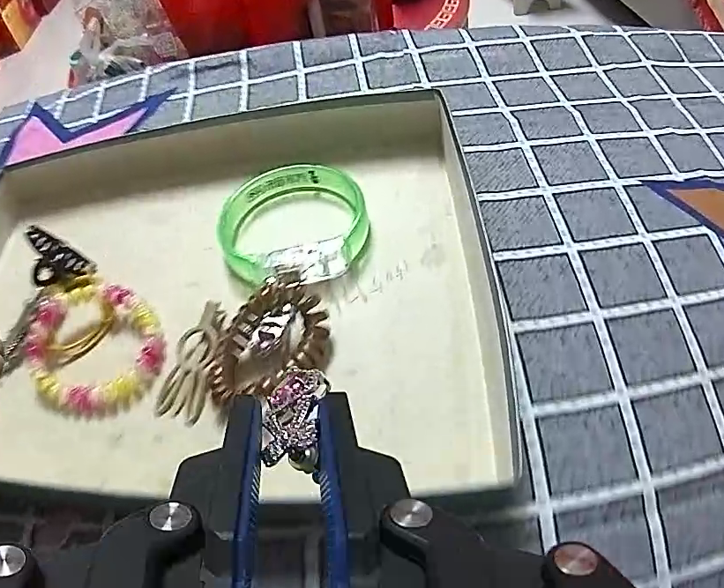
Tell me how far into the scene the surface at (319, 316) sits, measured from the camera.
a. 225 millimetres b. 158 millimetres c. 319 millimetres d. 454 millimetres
a
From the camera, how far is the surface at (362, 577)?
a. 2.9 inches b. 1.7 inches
a
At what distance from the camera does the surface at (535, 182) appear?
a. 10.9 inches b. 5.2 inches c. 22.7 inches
a
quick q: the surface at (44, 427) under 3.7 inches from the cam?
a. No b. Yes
a
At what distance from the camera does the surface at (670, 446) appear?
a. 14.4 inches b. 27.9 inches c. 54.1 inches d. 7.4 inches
d
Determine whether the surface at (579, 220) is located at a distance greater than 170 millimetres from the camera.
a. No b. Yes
b
